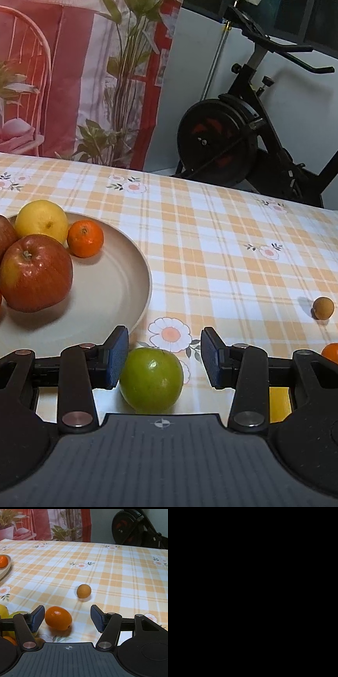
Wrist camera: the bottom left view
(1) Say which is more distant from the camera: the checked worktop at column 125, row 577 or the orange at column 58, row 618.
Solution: checked worktop
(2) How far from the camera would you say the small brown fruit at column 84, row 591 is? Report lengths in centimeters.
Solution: 23.1
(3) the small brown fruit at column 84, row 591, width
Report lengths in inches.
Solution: 1.1
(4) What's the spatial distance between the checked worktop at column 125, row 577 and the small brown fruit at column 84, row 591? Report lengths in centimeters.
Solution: 12.0
